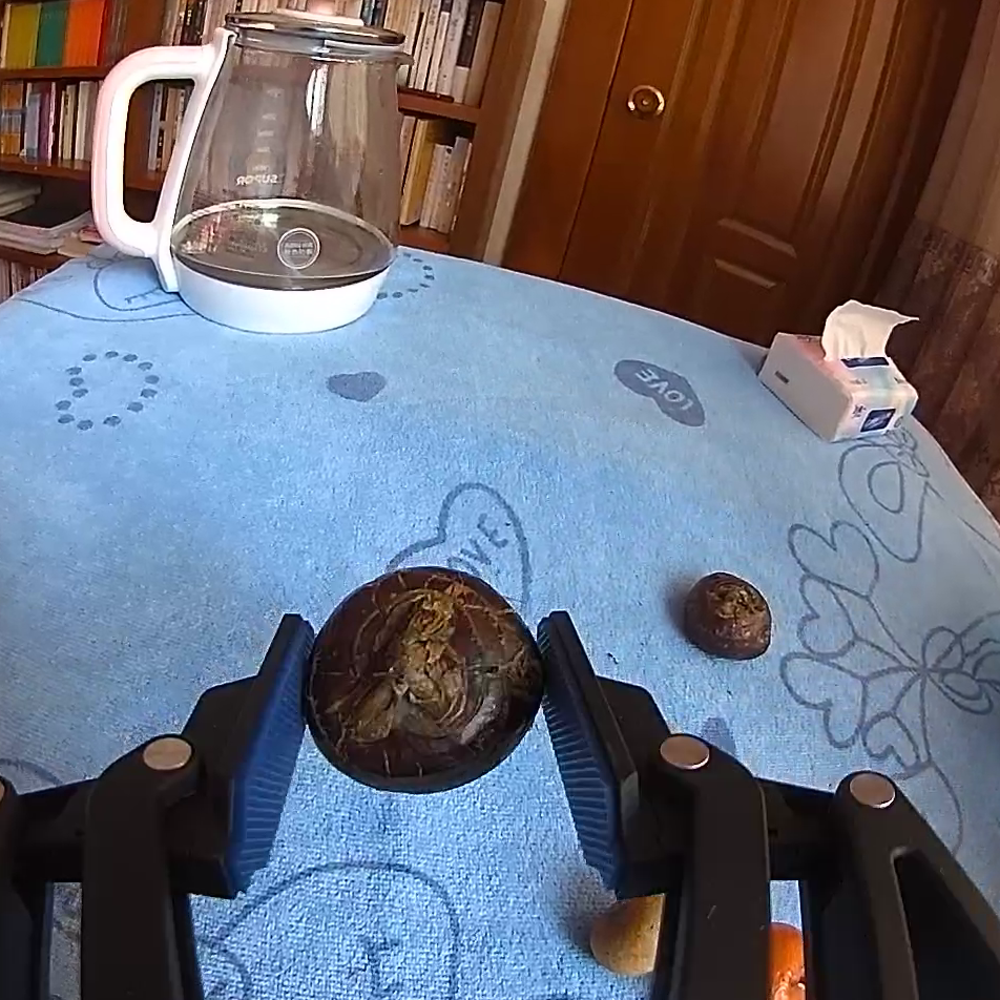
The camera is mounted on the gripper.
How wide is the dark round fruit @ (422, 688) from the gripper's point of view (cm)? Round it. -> 4
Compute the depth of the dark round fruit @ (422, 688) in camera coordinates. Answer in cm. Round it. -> 10
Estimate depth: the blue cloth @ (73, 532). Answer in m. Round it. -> 0.22
